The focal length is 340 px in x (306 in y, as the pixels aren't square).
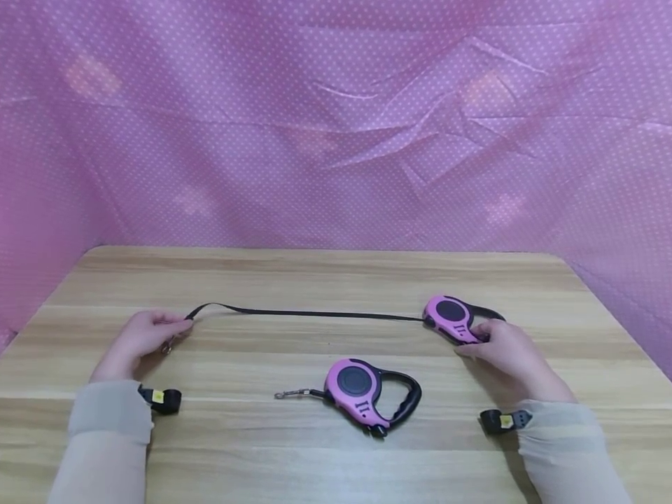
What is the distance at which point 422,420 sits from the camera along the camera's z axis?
1.482 feet

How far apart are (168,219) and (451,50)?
1.919 feet

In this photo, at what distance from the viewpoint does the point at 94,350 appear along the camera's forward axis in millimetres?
505

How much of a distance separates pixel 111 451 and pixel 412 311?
461 millimetres

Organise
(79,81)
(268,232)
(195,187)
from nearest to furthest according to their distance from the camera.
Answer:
(79,81), (195,187), (268,232)

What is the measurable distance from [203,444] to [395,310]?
1.171 ft

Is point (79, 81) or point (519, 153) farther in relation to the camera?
point (519, 153)

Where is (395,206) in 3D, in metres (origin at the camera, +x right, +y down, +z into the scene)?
(0.114, -0.098, 0.667)

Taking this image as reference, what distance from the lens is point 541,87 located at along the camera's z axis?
529 millimetres

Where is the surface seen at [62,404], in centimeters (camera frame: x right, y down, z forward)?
(-36.4, 22.5, 42.1)

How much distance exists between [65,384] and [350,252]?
547 millimetres

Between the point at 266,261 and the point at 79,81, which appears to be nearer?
the point at 79,81

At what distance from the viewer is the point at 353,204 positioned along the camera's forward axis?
0.66m

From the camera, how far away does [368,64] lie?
1.583 feet

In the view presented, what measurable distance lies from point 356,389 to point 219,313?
0.874ft

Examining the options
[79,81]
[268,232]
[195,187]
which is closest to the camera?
[79,81]

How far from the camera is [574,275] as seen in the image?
71.2 cm

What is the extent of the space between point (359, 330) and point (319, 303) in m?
0.09

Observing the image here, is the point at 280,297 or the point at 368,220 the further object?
the point at 368,220

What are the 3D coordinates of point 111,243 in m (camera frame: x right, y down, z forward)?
(-0.481, -0.020, 0.687)

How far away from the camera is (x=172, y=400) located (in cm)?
42.4

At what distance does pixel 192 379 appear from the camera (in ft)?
1.53

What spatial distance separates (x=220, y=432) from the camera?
1.373 feet
